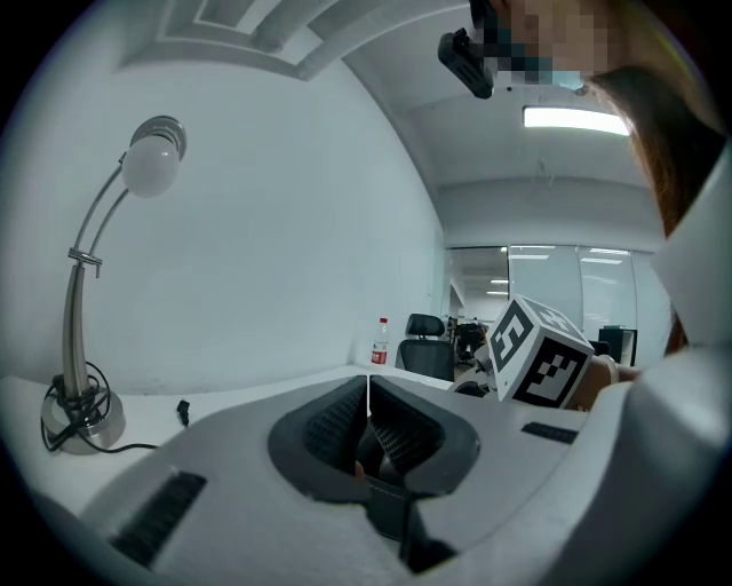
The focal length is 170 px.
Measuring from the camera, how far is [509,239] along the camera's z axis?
2127 millimetres

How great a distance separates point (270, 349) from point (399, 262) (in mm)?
921

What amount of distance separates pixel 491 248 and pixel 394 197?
2236 millimetres

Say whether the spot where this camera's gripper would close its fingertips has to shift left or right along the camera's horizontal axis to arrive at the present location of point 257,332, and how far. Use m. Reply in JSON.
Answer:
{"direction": "left", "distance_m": 0.304}

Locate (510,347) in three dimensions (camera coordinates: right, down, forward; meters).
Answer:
(0.119, 0.046, 0.116)

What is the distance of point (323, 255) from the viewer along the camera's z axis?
59.8cm

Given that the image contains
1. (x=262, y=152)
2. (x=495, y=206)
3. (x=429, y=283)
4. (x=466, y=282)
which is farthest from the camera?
(x=466, y=282)

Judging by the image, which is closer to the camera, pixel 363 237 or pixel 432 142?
pixel 363 237

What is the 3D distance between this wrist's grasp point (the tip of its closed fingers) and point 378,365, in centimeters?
65.0

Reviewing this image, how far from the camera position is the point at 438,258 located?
83.96 inches

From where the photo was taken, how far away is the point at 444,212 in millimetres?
2677

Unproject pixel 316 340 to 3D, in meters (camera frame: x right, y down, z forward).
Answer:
(-0.180, 0.172, 0.585)

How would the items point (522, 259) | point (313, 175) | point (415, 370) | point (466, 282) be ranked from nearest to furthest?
point (313, 175) < point (415, 370) < point (522, 259) < point (466, 282)

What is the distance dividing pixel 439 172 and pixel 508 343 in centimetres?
322.4

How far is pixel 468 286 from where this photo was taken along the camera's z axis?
3.762 meters

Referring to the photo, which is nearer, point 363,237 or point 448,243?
point 363,237

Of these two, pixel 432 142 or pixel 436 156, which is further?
pixel 436 156

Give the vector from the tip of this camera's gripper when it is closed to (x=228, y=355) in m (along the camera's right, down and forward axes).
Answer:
(-0.353, 0.104, 0.237)

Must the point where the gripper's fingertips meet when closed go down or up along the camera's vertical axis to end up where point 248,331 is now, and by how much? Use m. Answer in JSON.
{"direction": "down", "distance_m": 0.050}

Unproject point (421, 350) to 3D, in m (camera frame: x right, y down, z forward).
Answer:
(0.405, 0.441, 1.225)

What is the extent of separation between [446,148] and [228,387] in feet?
10.411

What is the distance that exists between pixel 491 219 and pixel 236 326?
3229 mm

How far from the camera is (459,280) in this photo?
3.859m

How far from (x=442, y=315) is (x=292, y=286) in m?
2.158

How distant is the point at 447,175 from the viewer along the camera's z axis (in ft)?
7.916

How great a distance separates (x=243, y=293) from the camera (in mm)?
383

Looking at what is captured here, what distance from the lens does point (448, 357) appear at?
1.256 metres
